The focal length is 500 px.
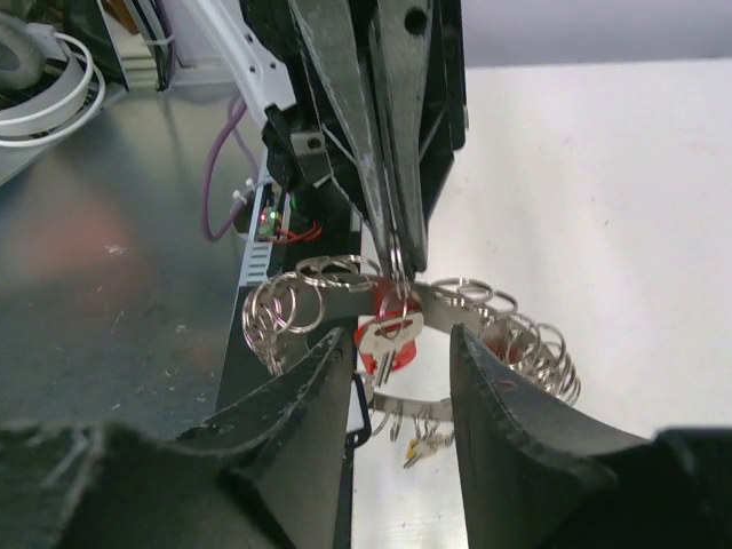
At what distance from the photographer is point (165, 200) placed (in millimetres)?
608

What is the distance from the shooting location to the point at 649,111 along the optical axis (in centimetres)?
61.4

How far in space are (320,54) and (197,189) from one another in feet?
1.600

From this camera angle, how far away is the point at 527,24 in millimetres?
699

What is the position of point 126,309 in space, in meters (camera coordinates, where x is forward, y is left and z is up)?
(0.527, 0.245, -0.036)

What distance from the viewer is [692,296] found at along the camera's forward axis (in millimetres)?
463

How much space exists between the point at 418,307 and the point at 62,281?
1.701 ft

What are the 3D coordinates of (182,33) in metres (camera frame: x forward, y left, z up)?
(0.726, 0.260, 0.344)

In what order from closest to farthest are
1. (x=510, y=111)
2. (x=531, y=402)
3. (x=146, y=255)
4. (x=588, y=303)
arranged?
(x=531, y=402)
(x=588, y=303)
(x=146, y=255)
(x=510, y=111)

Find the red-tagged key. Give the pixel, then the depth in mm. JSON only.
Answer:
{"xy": [388, 334], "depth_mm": 172}

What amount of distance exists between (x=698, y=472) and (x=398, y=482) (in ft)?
1.329

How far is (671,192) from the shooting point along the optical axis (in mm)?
537

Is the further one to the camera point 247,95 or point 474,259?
point 474,259

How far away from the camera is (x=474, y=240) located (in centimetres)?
52.8

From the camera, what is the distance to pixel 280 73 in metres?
0.437

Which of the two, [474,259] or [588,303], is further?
[474,259]

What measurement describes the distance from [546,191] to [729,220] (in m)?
0.199

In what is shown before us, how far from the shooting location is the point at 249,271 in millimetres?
536
